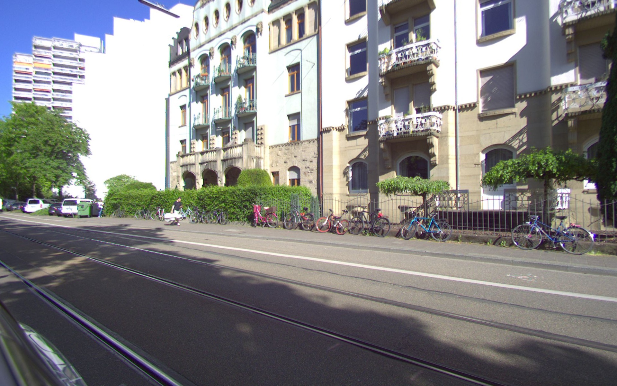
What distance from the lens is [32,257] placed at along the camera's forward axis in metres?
8.52

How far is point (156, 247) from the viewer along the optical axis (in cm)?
1021

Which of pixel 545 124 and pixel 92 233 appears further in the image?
pixel 92 233

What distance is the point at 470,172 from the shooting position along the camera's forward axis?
50.6 ft

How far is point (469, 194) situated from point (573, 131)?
14.6ft

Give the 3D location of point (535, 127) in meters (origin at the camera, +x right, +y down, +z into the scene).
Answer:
(10.00, -2.69, 13.80)

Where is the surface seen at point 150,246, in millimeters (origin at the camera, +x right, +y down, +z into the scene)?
(-5001, 1740, 10496)

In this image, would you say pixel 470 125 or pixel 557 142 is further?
pixel 470 125

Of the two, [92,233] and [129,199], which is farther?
[129,199]

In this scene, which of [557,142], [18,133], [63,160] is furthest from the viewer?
[18,133]

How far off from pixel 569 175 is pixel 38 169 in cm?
4576

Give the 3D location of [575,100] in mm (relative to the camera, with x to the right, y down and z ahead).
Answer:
(10250, -3357, 12086)

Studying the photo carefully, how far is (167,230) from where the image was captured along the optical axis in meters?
16.5

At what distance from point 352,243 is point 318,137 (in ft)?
39.1

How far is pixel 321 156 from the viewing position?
823 inches

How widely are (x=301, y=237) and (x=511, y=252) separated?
6547 millimetres

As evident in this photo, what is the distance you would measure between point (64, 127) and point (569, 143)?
159 feet

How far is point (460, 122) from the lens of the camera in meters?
15.7

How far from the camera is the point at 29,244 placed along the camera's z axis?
1130 centimetres

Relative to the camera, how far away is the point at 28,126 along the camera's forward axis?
152ft

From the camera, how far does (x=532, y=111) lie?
45.8ft

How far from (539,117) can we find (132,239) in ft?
58.0

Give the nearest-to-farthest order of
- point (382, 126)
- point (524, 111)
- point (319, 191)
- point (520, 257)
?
point (520, 257), point (524, 111), point (382, 126), point (319, 191)
